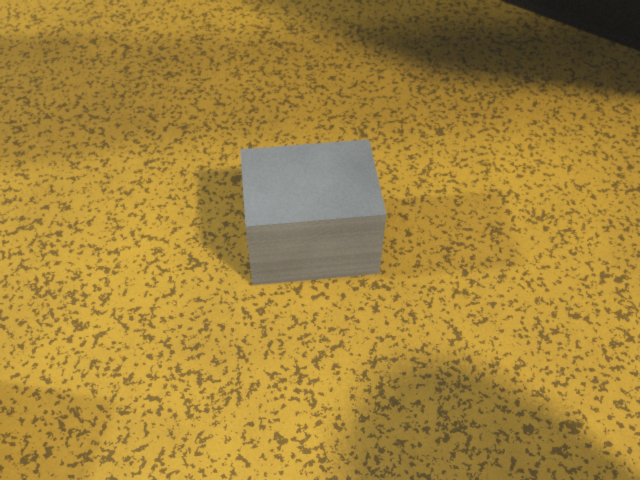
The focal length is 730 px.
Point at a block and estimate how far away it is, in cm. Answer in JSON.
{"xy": [312, 211], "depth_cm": 23.3}
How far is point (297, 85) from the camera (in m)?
0.322
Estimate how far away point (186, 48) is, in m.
0.338
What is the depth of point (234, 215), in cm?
27.4
